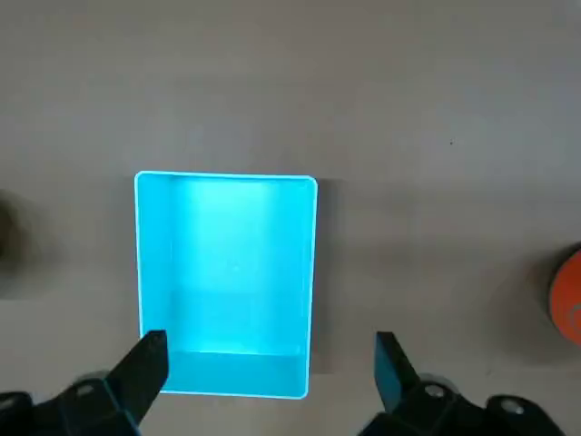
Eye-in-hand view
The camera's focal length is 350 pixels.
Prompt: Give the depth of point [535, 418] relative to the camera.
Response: ~8.5 centimeters

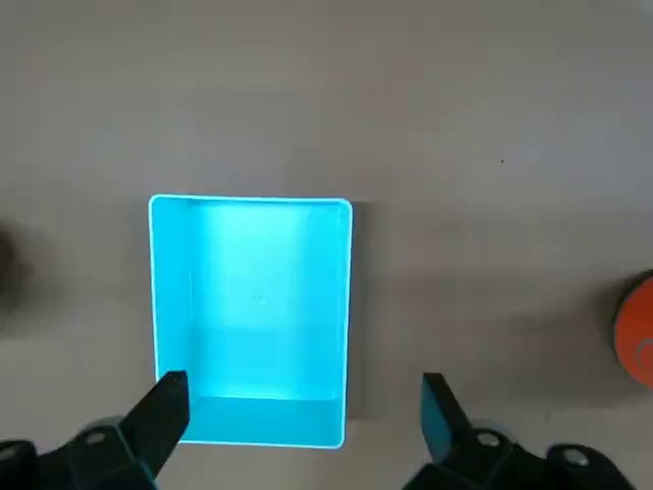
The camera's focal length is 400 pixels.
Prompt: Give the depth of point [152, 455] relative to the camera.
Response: ~11.4 centimeters

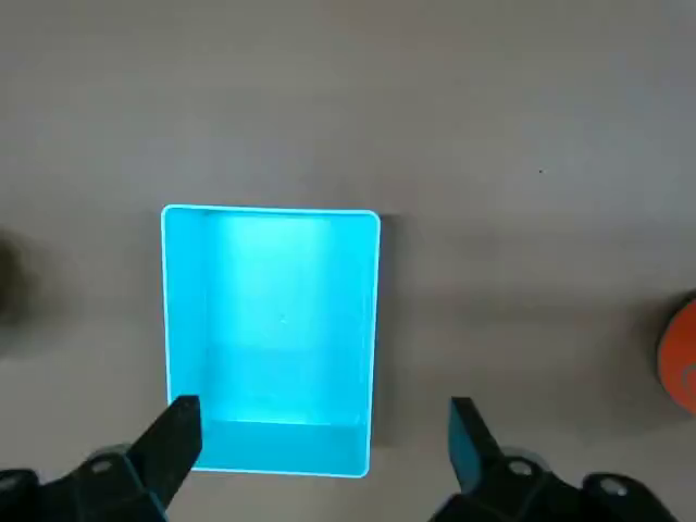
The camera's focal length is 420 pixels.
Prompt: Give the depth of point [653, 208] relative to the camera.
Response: ~55.2 centimeters

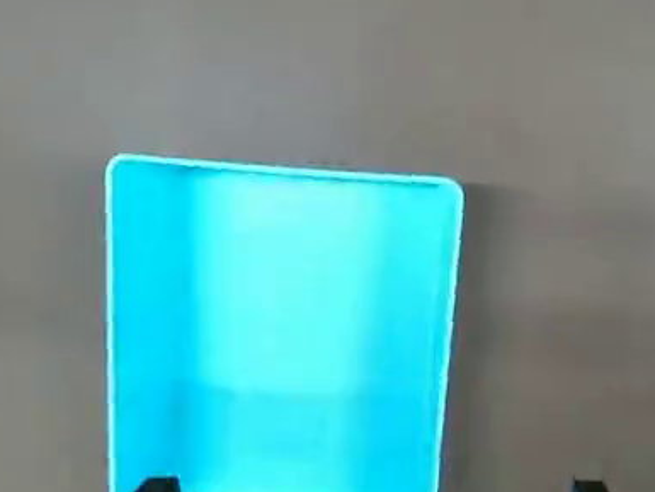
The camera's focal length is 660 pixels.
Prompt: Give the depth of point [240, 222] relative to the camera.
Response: ~56.5 centimeters

